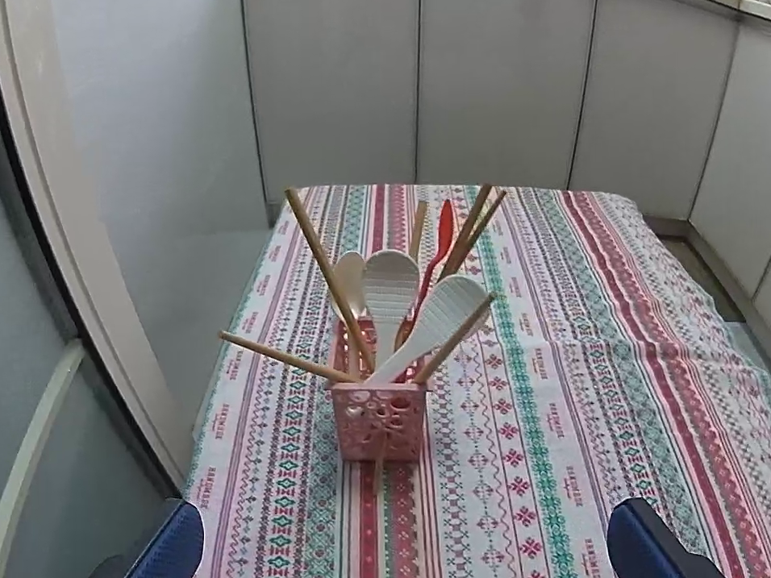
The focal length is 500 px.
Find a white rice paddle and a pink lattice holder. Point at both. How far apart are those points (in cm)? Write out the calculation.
White rice paddle: pixel (456, 297), depth ≈ 36.2 cm
Pink lattice holder: pixel (376, 421), depth ≈ 38.0 cm
Difference across the image ≈ 11.1 cm
Depth difference = 38.0 − 36.2 = 1.8 cm
Total distance = √(difference across the image² + depth difference²) = √(11.1² + 1.8²) = 11.2 cm
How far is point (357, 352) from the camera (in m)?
0.386
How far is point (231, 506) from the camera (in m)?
0.378
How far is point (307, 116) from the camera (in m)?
1.080
